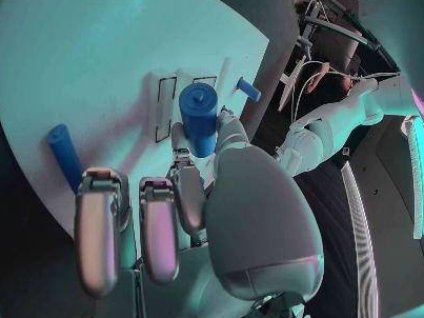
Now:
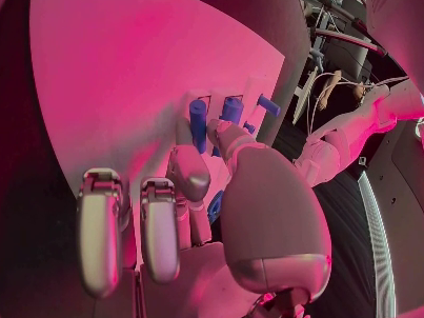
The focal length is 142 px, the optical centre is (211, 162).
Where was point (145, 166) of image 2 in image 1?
[107, 156]
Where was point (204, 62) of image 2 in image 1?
[169, 40]
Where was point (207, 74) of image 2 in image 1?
[174, 53]
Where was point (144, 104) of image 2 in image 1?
[99, 90]
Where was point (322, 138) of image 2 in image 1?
[306, 127]
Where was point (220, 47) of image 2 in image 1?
[189, 23]
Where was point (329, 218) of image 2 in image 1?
[312, 205]
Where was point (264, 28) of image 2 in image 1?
[245, 6]
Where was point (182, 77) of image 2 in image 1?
[142, 57]
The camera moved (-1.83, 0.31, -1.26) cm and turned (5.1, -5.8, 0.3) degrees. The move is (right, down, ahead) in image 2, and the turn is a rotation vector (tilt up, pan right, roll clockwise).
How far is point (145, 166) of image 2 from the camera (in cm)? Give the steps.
Match in image 1: (107, 156)
Lens distortion: too large to triangulate
Depth by eye ≈ 12.8 cm
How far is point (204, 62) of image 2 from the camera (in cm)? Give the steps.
Match in image 1: (169, 40)
Lens distortion: too large to triangulate
Depth by eye ≈ 12.2 cm
